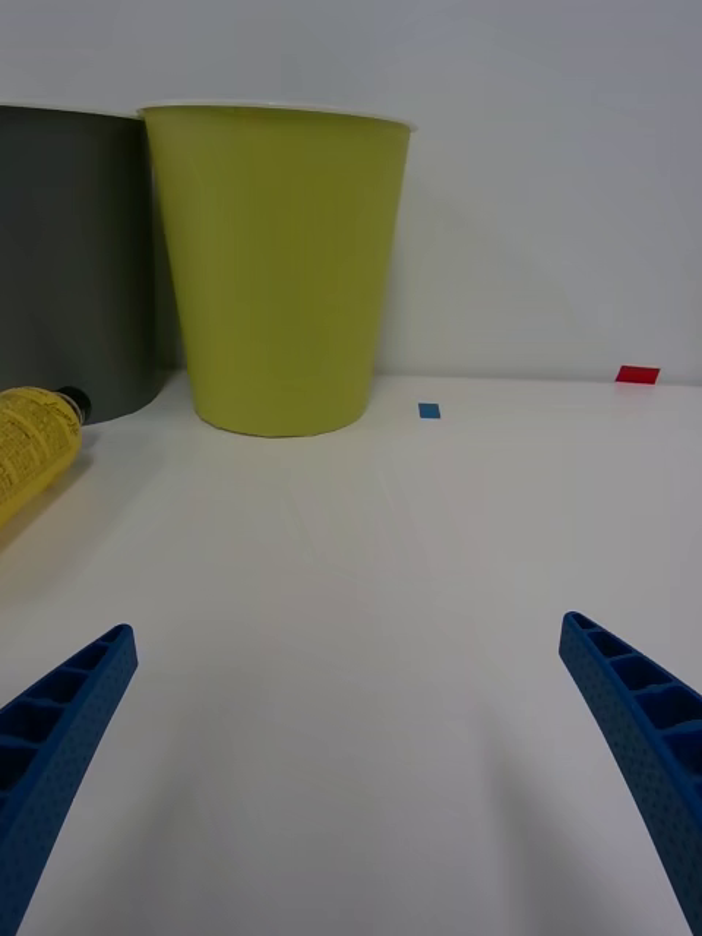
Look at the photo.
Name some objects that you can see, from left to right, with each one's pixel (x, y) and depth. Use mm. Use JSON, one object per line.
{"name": "yellow bottle", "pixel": [40, 429], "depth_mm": 348}
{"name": "dark gray bin", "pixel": [78, 304], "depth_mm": 431}
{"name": "yellow-green bin", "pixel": [280, 221], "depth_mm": 380}
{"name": "blue tape square", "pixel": [427, 410], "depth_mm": 531}
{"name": "red tape piece", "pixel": [638, 375], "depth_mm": 627}

